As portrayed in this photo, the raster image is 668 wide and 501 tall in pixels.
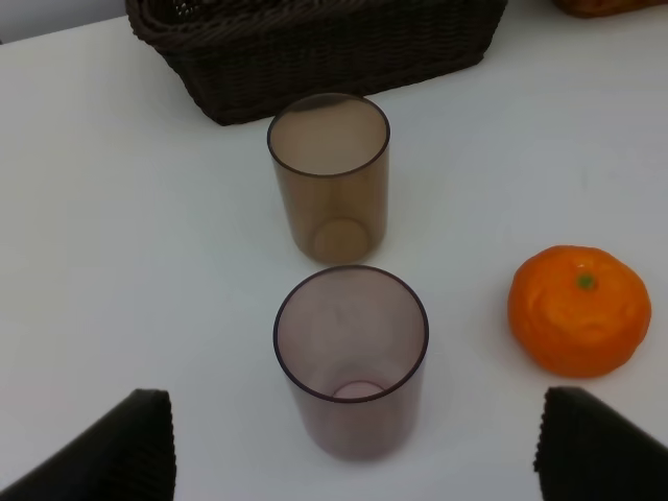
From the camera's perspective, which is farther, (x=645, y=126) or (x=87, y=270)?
(x=645, y=126)

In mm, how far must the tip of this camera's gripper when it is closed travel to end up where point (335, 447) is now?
213

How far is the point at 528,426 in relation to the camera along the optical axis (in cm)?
35.0

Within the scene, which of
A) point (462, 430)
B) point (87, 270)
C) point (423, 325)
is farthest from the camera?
point (87, 270)

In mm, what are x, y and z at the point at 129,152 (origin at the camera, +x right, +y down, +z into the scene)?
(-161, -78, 490)

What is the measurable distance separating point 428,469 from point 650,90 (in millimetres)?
360

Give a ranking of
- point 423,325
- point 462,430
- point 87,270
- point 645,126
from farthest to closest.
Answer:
point 645,126 → point 87,270 → point 462,430 → point 423,325

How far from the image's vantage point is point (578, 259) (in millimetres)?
346

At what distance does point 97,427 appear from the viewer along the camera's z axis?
10.2 centimetres

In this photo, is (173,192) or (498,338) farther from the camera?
(173,192)

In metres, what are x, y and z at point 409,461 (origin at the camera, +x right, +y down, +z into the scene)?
(0.038, 0.111, 0.342)

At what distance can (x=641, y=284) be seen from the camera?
1.126 feet

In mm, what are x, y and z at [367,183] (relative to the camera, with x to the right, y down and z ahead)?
(16, -40, 352)

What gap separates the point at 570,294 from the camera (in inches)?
13.15

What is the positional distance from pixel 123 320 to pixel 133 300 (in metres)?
0.02

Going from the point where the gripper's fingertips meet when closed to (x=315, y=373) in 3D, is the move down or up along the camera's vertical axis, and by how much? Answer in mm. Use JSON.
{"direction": "down", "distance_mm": 34}

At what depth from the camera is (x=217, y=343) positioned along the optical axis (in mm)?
390

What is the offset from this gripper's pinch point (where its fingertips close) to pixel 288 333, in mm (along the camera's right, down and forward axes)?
(-28, 7, 177)

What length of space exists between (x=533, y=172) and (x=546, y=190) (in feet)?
0.06

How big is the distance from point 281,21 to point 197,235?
0.15 m

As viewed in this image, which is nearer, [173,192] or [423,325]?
[423,325]

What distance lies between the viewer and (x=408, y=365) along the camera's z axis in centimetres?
32.0

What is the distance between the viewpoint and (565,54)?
544 millimetres

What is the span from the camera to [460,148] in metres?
0.48

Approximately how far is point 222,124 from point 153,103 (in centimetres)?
6.7

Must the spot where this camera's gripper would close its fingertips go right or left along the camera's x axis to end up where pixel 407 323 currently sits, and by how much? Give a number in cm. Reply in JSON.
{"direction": "right", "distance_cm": 2.9}

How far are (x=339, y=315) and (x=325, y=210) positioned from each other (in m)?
0.07
